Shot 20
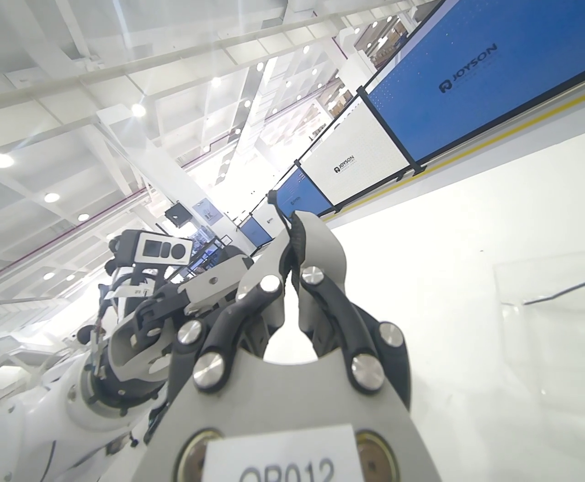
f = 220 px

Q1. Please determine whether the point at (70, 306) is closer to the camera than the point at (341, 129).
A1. no

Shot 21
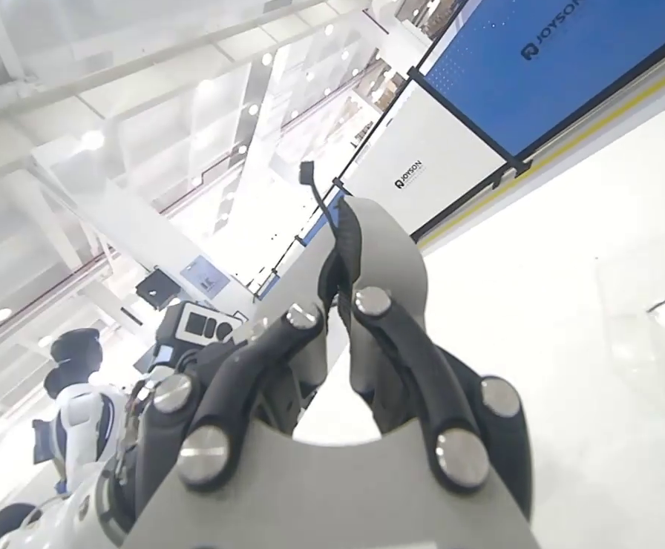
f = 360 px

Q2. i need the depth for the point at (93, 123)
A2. Its depth is about 4.88 m.

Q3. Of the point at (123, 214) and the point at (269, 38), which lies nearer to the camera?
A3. Looks like the point at (123, 214).

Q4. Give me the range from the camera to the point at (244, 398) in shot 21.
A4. The point at (244, 398) in shot 21 sits about 0.07 m away.

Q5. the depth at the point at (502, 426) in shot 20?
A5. About 0.14 m from the camera.

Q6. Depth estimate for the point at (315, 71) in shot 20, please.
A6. The depth is 7.33 m.

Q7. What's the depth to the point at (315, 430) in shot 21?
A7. About 0.61 m.

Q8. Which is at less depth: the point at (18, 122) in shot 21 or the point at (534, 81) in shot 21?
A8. The point at (534, 81) in shot 21, it seems.

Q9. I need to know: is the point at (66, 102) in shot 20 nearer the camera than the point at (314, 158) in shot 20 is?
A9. no

